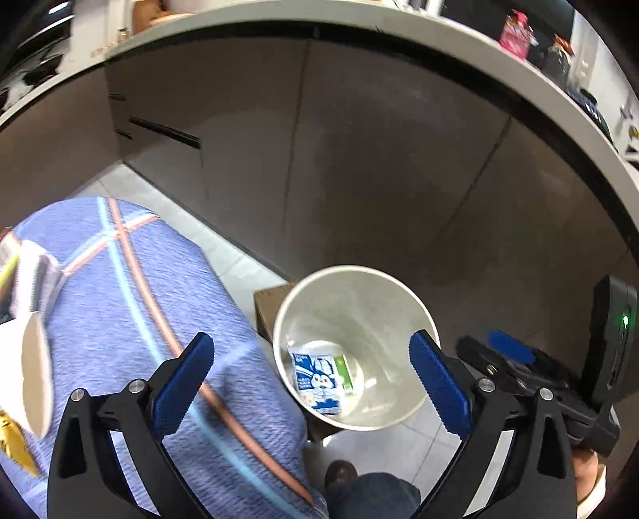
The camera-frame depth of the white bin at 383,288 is 27.0 cm.
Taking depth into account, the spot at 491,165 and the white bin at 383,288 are 22.5 cm apart.
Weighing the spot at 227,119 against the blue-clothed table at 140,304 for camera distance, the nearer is the blue-clothed table at 140,304.
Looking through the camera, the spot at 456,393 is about 6.2 cm away.
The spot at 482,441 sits 3.9 cm from the camera.
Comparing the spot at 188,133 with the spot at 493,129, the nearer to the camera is the spot at 493,129.
